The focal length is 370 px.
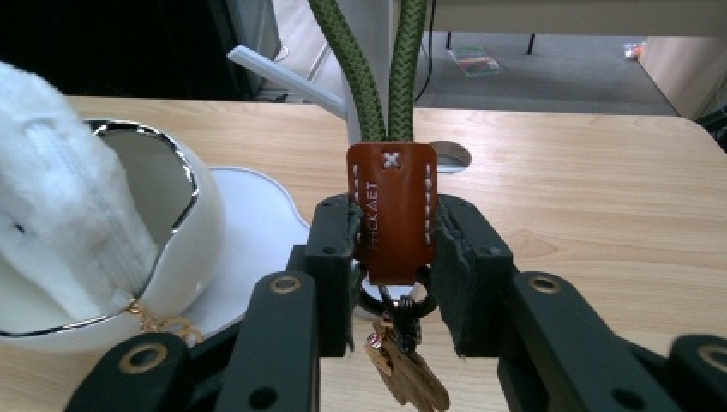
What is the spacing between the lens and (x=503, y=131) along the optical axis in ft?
1.241

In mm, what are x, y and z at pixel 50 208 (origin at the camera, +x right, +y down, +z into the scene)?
(-115, 1, 136)

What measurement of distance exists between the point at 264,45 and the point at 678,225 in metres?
1.799

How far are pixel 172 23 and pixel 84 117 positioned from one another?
93.3cm

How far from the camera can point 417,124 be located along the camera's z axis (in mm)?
394

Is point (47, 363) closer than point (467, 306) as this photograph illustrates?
No

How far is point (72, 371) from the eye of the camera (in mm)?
229

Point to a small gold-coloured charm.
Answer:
(408, 371)

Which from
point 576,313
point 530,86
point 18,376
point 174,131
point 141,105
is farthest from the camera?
point 530,86

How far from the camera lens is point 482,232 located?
82 millimetres

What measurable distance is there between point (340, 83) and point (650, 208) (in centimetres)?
164.7

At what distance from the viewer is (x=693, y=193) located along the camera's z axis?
0.305 metres

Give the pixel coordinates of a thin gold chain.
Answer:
[160,325]

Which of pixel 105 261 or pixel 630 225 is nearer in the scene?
pixel 105 261

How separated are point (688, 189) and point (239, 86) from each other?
1437 mm

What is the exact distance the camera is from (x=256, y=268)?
259 millimetres

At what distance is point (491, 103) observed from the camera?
1600 mm

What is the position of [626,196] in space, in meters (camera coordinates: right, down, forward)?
(0.219, -0.008, 0.307)

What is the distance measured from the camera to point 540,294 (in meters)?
0.067
